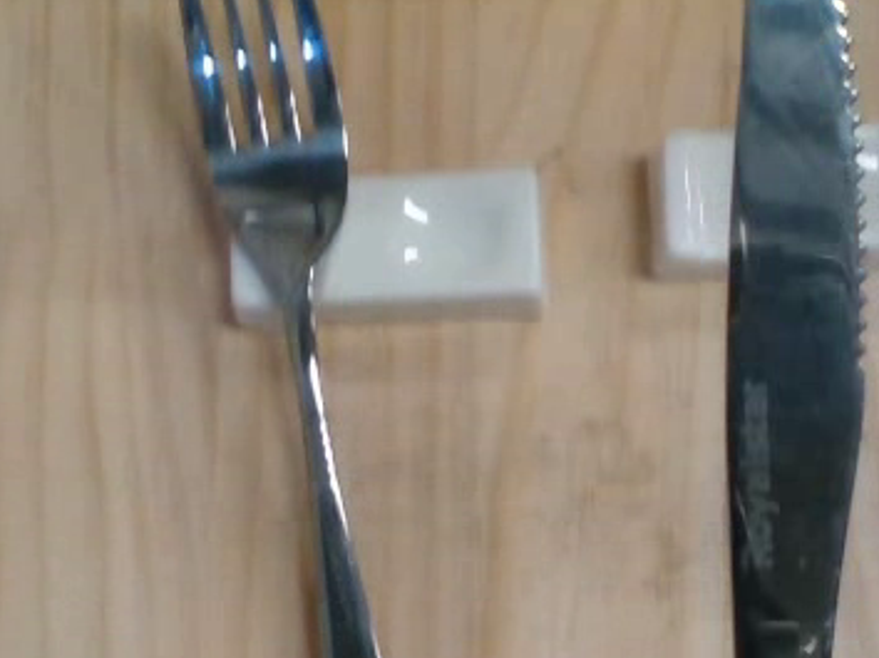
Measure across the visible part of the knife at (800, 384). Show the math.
True size ≈ 1.5 cm
Edges: (727, 384), (861, 385)
Size in the image = √((861 − 727)² + (385 − 384)²) = 134 px
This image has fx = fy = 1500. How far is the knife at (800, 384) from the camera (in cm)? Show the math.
Depth = focal length × true size / size in the image = 1500 × 1.5 / 134 = 16.8 cm
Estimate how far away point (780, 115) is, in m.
0.159
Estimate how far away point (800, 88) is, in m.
0.158
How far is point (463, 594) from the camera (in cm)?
36.2
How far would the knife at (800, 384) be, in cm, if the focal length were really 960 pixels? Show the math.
Depth = focal length × true size / size in the image = 960 × 1.5 / 134 = 10.7 cm
